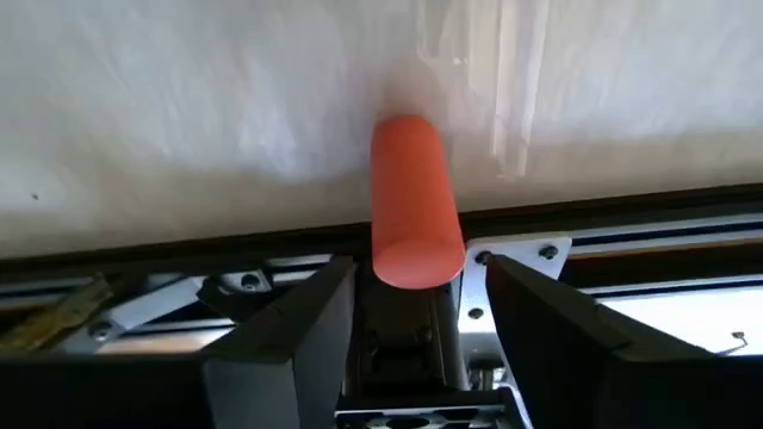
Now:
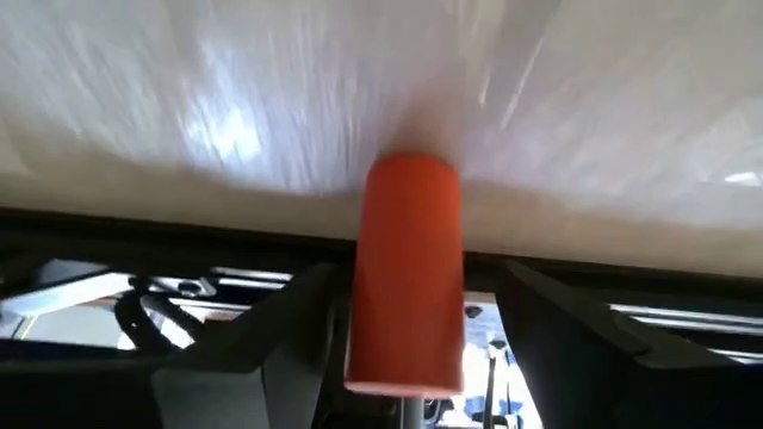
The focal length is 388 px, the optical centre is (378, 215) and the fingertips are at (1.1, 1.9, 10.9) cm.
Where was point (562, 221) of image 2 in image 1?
[535, 158]
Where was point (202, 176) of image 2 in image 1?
[254, 174]
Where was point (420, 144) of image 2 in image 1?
[401, 108]
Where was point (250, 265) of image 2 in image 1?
[296, 253]
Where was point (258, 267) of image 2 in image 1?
[301, 252]
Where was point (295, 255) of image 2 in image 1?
[328, 242]
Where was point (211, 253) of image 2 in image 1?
[263, 250]
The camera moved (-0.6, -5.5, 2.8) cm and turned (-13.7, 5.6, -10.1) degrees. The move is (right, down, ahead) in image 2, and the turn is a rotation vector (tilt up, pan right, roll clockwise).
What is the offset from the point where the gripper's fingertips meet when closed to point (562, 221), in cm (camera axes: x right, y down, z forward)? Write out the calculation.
In image 1: (535, 158)
Lens distortion: small
Without the rotation = (535, 158) rotated by (13.7, -5.6, 10.1) degrees = (516, 89)
Parallax in y = 89 - 221 = -132 px
Pixels from centre = 89 - 215 = -126 px
Depth = (focal length · move down - pixels from centre · move ahead) / parallax = (388 · (-5.5) - (-126) · 2.8) / (-132) = (-2134 - (-352.8)) / (-132) = -1781.2 / (-132) = 13.5 cm
Right of the camera = (x - centre x) · depth / focal length = (562 - 378) · 13.5 / 388 = 6.4 cm
Down from the camera = (y - centre y) · depth / focal length = (221 - 215) · 13.5 / 388 = 0.2 cm
From the fingertips = (right, down, depth) - fingertips = (6.4, 0.2, 13.5) - (1.1, 1.9, 10.9) = (5.3, -1.7, 2.6) cm
Between the fingers? no
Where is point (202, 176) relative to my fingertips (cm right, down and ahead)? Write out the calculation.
In image 1: (254, 174)
Lens distortion: small
Without the rotation = (254, 174) rotated by (13.7, -5.6, 10.1) degrees = (220, 45)
Parallax in y = 45 - 176 = -131 px
Pixels from centre = 45 - 215 = -170 px
Depth = (focal length · move down - pixels from centre · move ahead) / parallax = (388 · (-5.5) - (-170) · 2.8) / (-131) = (-2134 - (-476)) / (-131) = -1658 / (-131) = 12.7 cm
Right of the camera = (x - centre x) · depth / focal length = (202 - 378) · 12.7 / 388 = -5.8 cm
Down from the camera = (y - centre y) · depth / focal length = (176 - 215) · 12.7 / 388 = -1.3 cm
From the fingertips = (right, down, depth) - fingertips = (-5.8, -1.3, 12.7) - (1.1, 1.9, 10.9) = (-6.9, -3.2, 1.8) cm
Between the fingers? no
